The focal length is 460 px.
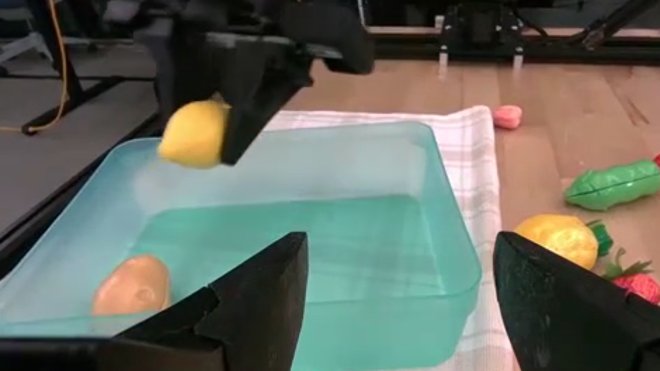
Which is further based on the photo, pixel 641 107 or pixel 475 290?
pixel 641 107

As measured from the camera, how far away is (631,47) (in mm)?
607

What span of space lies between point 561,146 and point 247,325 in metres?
0.45

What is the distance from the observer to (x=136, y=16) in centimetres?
31.2

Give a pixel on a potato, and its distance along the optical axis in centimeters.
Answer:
[131, 284], 28.0 centimeters

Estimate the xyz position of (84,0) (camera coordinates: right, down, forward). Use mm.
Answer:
(-1832, -1388, 3490)

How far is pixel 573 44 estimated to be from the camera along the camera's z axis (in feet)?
2.01

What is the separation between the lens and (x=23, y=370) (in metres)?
0.04

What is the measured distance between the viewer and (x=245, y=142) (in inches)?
11.53

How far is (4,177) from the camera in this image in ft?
6.81

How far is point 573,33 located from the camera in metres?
0.65

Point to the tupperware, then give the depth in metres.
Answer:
(372,218), 0.375 metres

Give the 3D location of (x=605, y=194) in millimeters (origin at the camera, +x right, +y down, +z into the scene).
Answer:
(221, 7, 348)

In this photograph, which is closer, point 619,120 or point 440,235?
point 440,235

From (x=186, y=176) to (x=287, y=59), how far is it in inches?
6.46

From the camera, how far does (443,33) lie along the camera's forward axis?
683 mm

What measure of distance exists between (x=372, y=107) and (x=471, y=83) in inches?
5.69

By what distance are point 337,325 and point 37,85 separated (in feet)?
11.29
